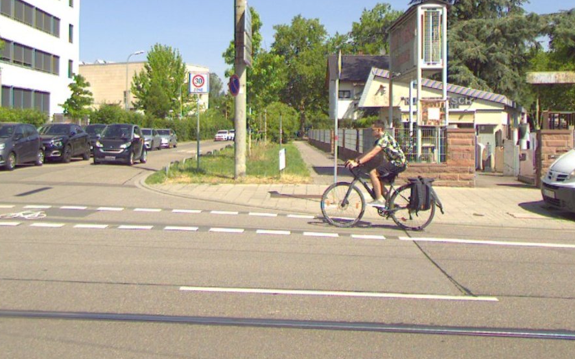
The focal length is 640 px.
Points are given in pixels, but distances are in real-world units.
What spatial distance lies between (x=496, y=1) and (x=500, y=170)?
5280cm

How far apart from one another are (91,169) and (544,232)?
13.3m

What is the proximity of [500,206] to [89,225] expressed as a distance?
26.6 ft

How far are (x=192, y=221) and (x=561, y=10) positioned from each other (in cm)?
6929

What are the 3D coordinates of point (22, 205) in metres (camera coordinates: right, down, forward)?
(-4.86, 0.45, 11.40)

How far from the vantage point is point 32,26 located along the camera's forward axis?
1850 inches

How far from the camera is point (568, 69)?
81.6 m

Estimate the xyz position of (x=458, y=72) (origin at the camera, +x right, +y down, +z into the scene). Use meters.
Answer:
(15.45, -9.45, 58.87)

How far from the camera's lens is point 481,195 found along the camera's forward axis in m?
14.8

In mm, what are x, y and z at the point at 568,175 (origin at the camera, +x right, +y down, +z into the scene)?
(5104, -109, 12188)

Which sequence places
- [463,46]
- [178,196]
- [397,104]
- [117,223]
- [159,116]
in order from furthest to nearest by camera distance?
[159,116]
[463,46]
[397,104]
[178,196]
[117,223]

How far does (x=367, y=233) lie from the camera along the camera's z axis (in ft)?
31.8

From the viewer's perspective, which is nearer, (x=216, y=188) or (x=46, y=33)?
(x=216, y=188)

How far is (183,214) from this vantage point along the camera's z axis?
1095 cm

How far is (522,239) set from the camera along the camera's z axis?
9700 mm

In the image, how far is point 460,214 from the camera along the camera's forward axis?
12098 millimetres

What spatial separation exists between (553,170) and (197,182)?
7987 millimetres

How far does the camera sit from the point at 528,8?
2426 inches

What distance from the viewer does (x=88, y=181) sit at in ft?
52.5

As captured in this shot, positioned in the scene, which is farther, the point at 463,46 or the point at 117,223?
the point at 463,46

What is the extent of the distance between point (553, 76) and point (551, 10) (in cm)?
1439

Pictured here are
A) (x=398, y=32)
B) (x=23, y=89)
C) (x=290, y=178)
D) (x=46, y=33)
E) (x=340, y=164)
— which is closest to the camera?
(x=290, y=178)

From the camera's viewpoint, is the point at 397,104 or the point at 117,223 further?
the point at 397,104
